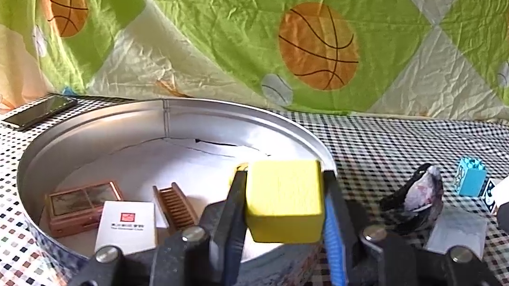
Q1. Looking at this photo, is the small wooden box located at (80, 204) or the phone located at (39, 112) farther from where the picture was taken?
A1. the phone

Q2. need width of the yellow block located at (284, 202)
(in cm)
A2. roughly 2.8 cm

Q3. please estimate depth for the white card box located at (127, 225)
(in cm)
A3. roughly 16.5 cm

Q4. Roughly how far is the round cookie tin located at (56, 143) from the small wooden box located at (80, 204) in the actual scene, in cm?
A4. roughly 8.2 cm

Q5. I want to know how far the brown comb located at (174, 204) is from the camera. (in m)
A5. roughly 0.220 m

